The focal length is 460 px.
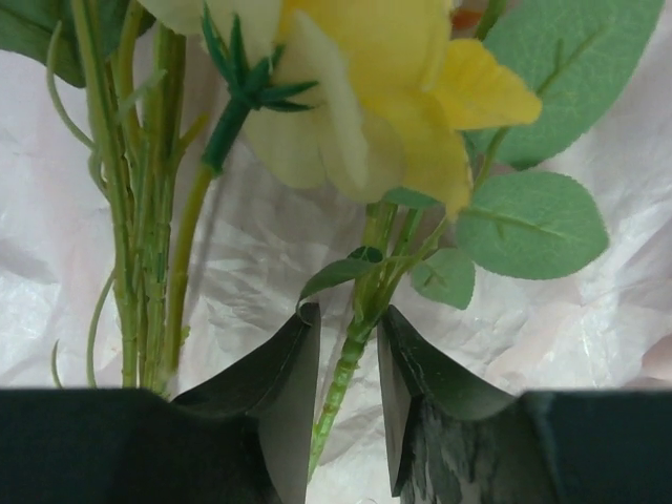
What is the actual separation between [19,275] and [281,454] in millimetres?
122

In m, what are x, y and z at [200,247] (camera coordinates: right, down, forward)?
(-0.042, -0.001, 0.141)

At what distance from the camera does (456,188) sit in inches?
3.15

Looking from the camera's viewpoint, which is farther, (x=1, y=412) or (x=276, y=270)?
(x=276, y=270)

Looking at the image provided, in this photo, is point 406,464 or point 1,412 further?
point 406,464

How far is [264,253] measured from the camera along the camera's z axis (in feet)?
0.464

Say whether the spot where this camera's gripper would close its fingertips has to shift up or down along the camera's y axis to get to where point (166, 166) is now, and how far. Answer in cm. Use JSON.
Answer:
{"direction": "up", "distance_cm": 4.2}

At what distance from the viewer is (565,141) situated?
0.111 metres

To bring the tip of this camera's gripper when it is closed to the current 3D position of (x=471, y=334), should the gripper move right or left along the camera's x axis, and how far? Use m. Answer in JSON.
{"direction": "right", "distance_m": 0.041}

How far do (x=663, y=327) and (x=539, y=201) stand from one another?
6.2 cm

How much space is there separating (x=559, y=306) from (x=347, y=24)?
114 mm

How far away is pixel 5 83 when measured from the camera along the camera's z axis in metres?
0.130

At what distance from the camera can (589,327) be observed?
5.64 inches

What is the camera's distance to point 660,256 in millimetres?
131

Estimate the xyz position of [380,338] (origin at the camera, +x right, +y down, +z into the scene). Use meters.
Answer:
(0.014, 0.027, 0.141)

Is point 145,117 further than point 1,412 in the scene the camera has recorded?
Yes

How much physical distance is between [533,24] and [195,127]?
0.286 ft

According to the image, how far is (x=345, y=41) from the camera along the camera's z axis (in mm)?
70

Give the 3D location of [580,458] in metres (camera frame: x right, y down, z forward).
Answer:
(0.017, 0.014, 0.030)

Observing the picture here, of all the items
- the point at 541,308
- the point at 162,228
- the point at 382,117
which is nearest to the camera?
the point at 382,117

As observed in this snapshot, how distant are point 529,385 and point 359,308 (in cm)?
6.5

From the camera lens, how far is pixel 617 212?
131mm

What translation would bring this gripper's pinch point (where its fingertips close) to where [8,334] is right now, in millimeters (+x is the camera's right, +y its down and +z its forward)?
(-115, 8, 7)

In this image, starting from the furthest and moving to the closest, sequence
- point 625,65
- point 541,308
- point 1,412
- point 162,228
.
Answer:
point 541,308 > point 162,228 > point 625,65 > point 1,412

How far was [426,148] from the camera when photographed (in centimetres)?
7.7

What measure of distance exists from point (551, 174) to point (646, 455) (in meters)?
0.102

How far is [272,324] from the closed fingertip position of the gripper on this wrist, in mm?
25
